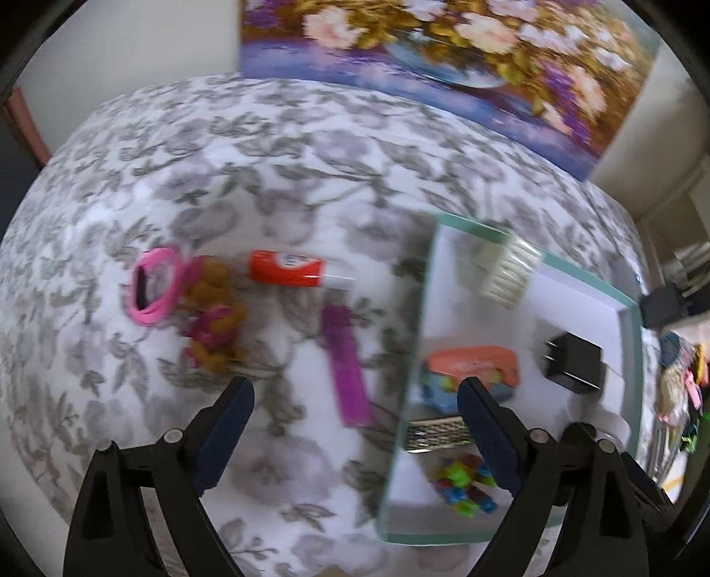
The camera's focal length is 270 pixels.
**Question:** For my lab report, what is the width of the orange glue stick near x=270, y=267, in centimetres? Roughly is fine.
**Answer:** around 2 centimetres

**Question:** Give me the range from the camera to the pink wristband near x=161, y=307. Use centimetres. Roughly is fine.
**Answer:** around 17 centimetres

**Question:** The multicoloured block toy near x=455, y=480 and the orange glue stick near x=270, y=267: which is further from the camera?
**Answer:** the orange glue stick

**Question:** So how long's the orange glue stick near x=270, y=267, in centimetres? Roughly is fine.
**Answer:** around 7 centimetres

